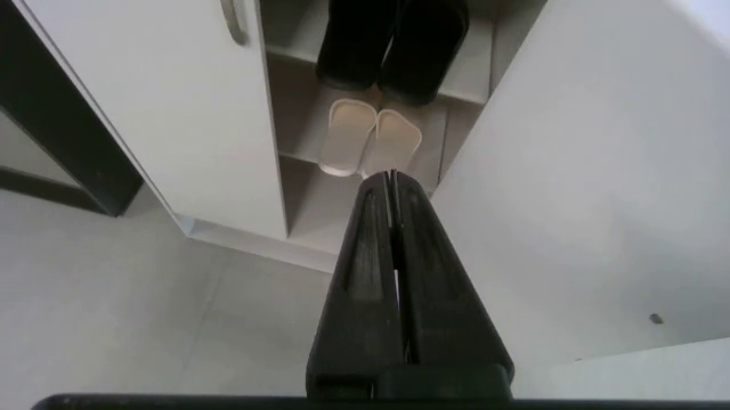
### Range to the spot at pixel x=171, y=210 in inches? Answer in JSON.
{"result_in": 35.9}

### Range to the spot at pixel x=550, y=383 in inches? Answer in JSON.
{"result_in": 34.1}

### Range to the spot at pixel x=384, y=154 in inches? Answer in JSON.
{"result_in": 27.7}

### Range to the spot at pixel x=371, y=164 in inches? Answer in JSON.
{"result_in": 26.8}

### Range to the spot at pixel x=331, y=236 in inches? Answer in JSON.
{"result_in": 33.8}

